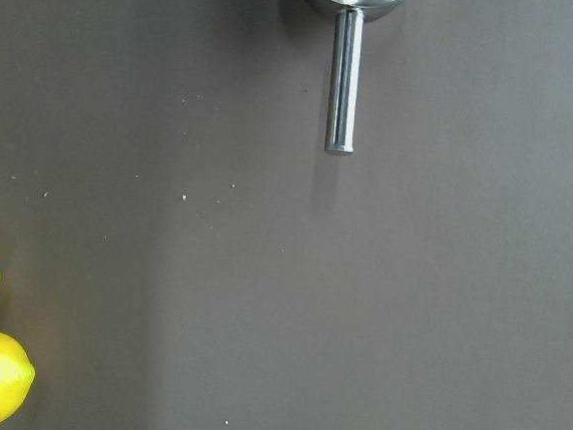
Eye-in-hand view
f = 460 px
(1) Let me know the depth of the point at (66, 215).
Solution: about 33.7 cm
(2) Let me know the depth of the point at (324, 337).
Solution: about 36.1 cm
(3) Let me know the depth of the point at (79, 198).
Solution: about 33.7 cm
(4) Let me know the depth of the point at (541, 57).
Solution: about 36.3 cm
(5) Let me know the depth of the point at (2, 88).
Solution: about 32.8 cm
